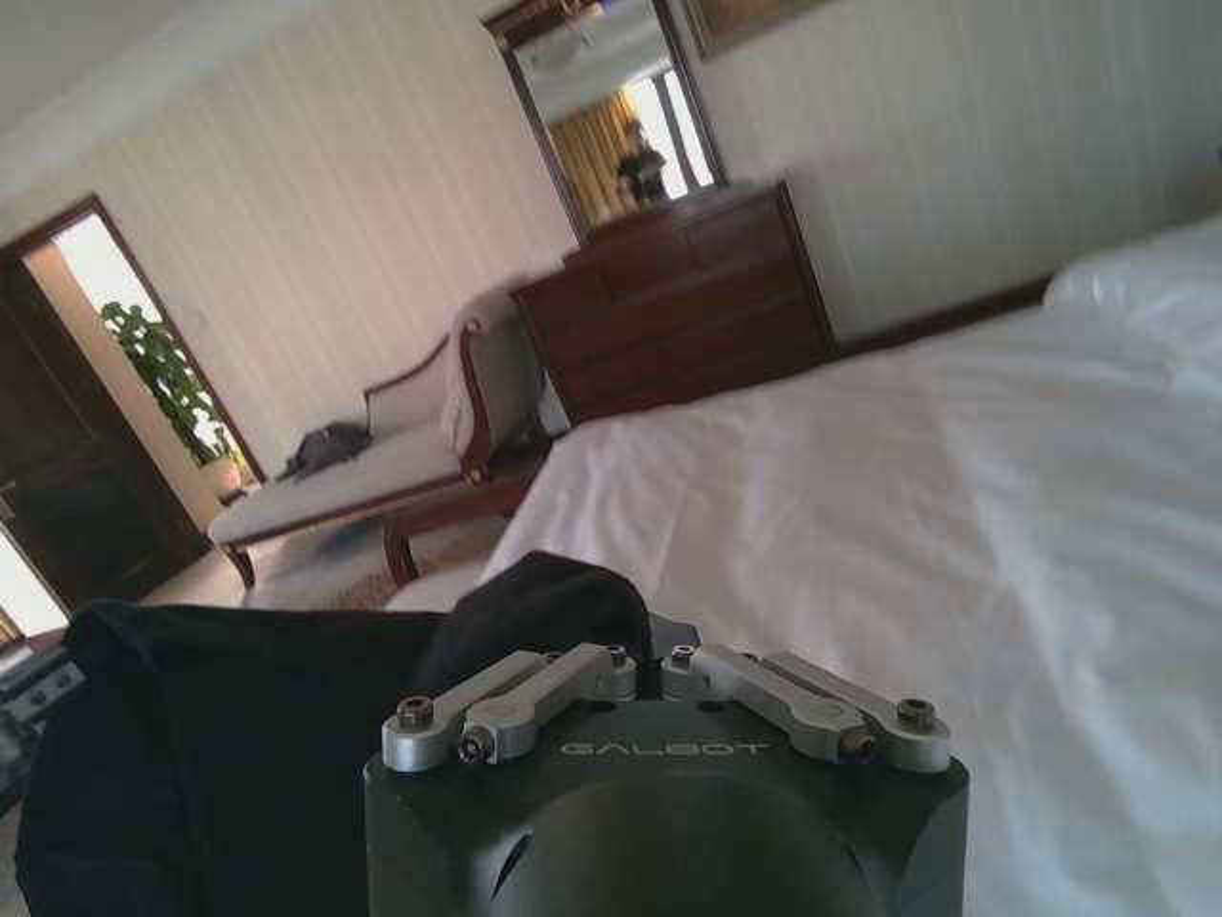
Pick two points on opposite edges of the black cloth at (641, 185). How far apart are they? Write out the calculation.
Real size ≈ 20.1 cm
Edges: (640, 154), (643, 203)
Size in pixels = √((643 − 640)² + (203 − 154)²) = 49 px
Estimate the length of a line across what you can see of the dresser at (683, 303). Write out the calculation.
Real size ≈ 112.9 cm
Edges: (539, 349), (810, 263)
Size in pixels = √((810 − 539)² + (349 − 263)²) = 284 px
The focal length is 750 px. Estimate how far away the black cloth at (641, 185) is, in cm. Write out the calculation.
Distance = focal length × real size ÷ size in pixels = 750 × 20.1 ÷ 49 = 307.7 cm
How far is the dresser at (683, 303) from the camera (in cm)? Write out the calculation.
Distance = focal length × real size ÷ size in pixels = 750 × 112.9 ÷ 284 = 298.2 cm
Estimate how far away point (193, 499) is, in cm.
496.6
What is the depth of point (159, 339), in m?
5.098
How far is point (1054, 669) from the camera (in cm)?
59.7
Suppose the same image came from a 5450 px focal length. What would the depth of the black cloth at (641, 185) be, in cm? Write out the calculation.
Distance = focal length × real size ÷ size in pixels = 5450 × 20.1 ÷ 49 = 2235.6 cm
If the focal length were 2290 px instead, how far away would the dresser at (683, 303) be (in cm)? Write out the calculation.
Distance = focal length × real size ÷ size in pixels = 2290 × 112.9 ÷ 284 = 910.4 cm
